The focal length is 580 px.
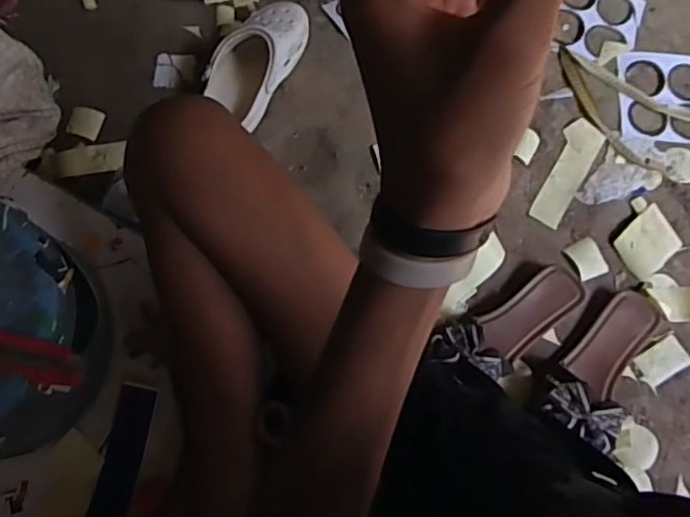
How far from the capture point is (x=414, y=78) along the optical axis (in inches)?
8.59

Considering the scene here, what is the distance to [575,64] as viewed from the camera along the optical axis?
91.6cm

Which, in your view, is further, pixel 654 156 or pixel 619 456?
pixel 654 156

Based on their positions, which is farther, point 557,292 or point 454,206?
point 557,292

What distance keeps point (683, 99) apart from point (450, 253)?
82.9 centimetres

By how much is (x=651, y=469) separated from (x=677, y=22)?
0.643 meters

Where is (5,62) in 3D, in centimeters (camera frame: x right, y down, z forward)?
(-40.9, -23.7, 64.9)

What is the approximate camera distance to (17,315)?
18.23 inches

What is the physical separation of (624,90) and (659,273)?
0.883 ft

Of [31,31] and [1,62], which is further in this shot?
[31,31]

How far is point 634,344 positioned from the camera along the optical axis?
0.796 m

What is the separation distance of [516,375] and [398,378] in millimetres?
540

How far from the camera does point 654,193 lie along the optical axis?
0.885 meters

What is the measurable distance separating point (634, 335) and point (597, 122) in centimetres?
30.1

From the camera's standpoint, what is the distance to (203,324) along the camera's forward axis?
1.709 feet

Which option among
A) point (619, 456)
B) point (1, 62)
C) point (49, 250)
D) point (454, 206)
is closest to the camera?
point (454, 206)

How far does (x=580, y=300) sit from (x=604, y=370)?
88mm

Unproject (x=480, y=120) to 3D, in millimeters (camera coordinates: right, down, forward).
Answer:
(45, -47, 211)

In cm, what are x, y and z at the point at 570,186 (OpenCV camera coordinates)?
(29.9, -9.7, 86.3)

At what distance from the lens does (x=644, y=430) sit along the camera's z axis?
2.548 feet

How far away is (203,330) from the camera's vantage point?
0.521 metres

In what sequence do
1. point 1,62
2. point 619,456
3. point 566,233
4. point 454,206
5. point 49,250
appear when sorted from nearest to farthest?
point 454,206 → point 49,250 → point 1,62 → point 619,456 → point 566,233

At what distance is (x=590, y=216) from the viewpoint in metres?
0.859
